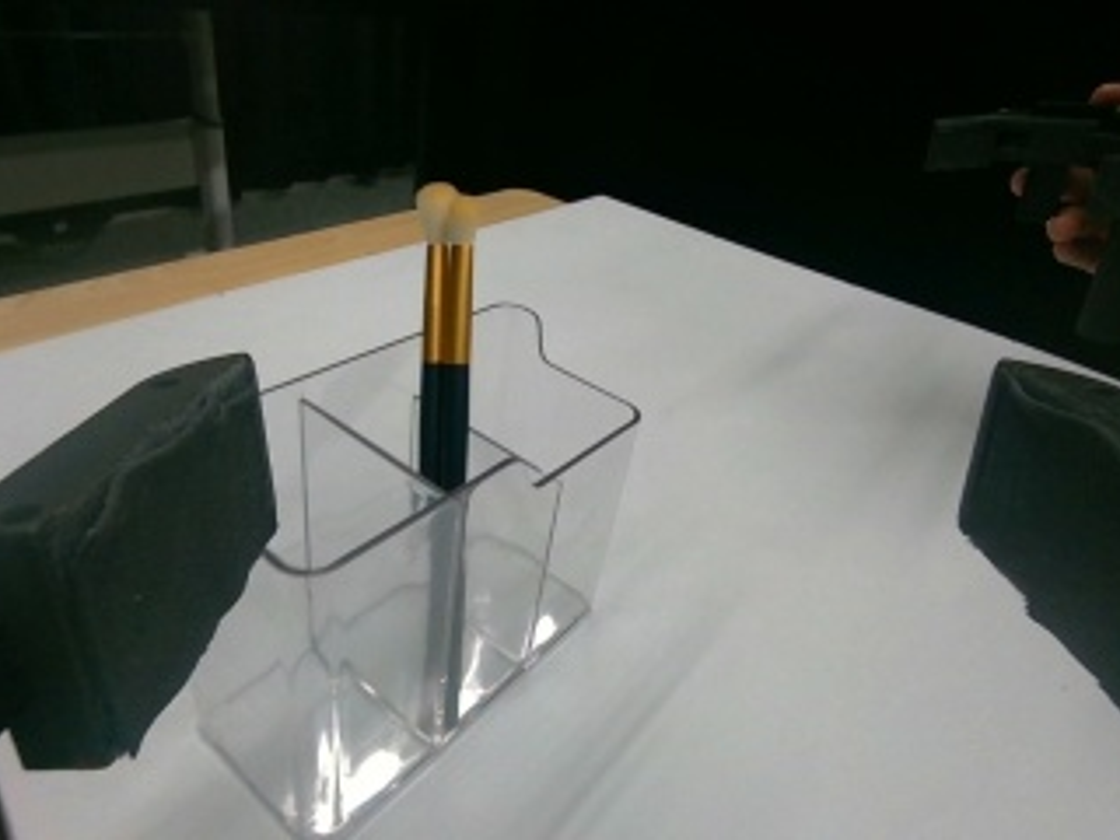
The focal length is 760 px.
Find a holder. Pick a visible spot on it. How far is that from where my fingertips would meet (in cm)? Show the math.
Where the fingertips would meet: pixel (596, 387), depth ≈ 10.8 cm
Holder: pixel (421, 586), depth ≈ 17.4 cm
Ahead = object depth - fingertip depth = 17.4 - 10.8 = 6.6 cm
Right of the fingertips ≈ -3.7 cm
Down from the fingertips ≈ 4.3 cm
Total distance = √(ahead² + right² + down²) = √(6.6² + (-3.7)² + 4.3²) = 8.7 cm
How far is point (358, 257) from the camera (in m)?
0.568
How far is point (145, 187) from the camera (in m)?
1.676
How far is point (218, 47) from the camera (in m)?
2.057
